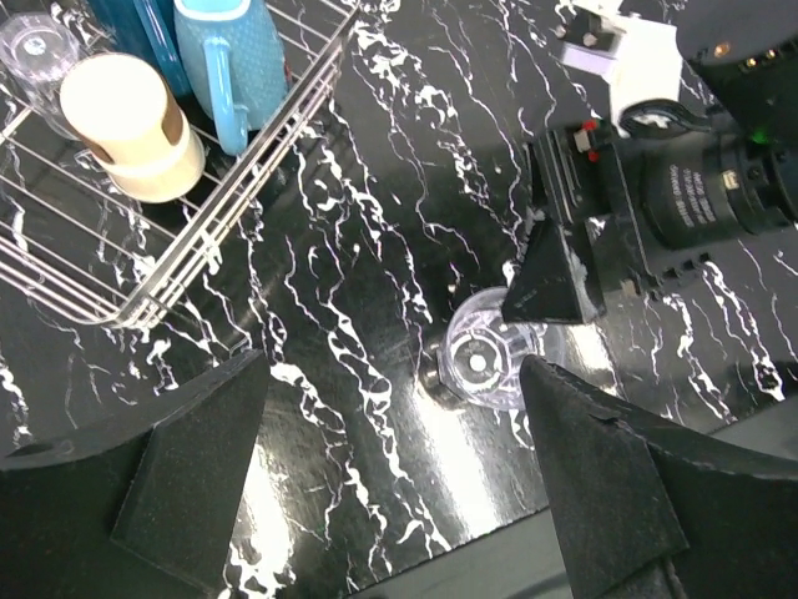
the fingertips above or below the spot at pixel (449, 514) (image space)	above
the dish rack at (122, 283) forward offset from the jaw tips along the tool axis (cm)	18.8
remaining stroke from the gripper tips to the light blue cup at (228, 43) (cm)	26.4
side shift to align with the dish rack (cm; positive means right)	-22.9
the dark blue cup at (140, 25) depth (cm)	35.9
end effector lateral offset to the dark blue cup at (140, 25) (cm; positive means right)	-19.5
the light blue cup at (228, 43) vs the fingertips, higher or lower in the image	higher
